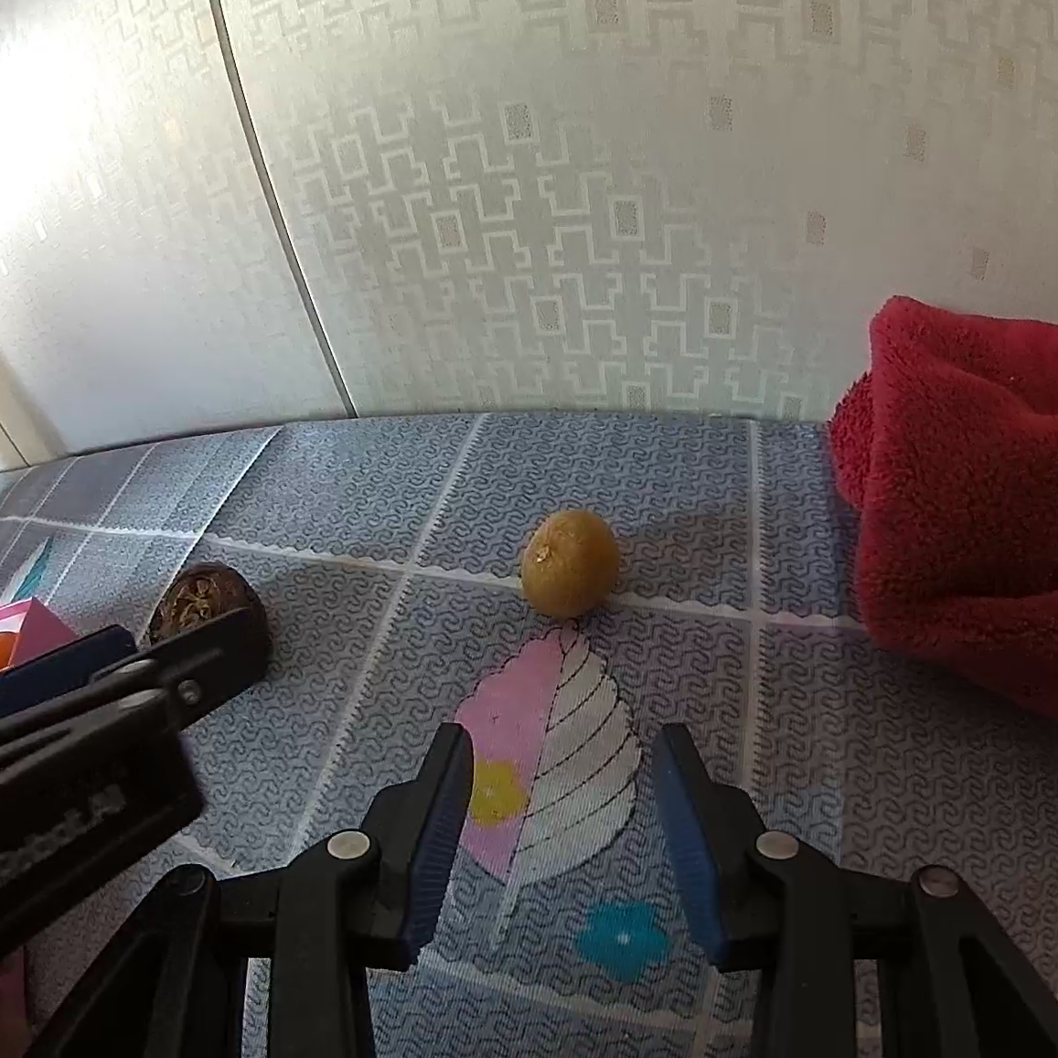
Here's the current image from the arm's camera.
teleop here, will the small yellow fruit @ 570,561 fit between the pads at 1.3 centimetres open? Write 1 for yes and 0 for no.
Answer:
0
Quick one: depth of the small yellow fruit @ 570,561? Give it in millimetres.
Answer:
The camera is 140 millimetres from the small yellow fruit @ 570,561.
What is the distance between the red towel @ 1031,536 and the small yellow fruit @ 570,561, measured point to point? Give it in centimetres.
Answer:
roughly 11.1 centimetres
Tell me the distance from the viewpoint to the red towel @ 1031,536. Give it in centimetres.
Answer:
The red towel @ 1031,536 sits about 9.0 centimetres away.
